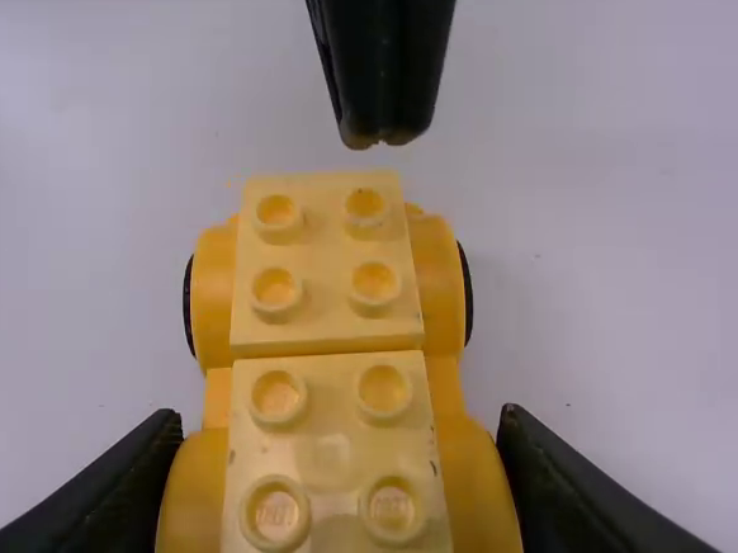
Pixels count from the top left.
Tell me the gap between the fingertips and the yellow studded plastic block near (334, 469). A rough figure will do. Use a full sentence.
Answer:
The separation between the fingertips and the yellow studded plastic block near (334, 469) measures 2 centimeters.
